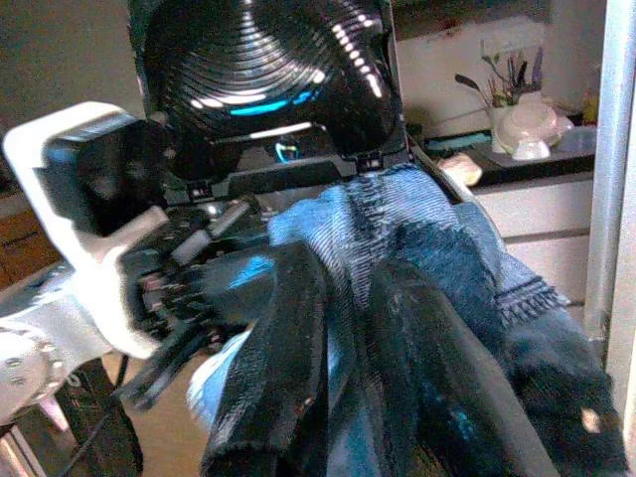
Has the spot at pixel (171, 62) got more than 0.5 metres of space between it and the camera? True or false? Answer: true
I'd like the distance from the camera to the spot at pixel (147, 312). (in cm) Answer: 16.4 centimetres
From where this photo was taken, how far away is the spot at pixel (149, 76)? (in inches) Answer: 26.7 inches
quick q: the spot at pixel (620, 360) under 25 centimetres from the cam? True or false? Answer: false
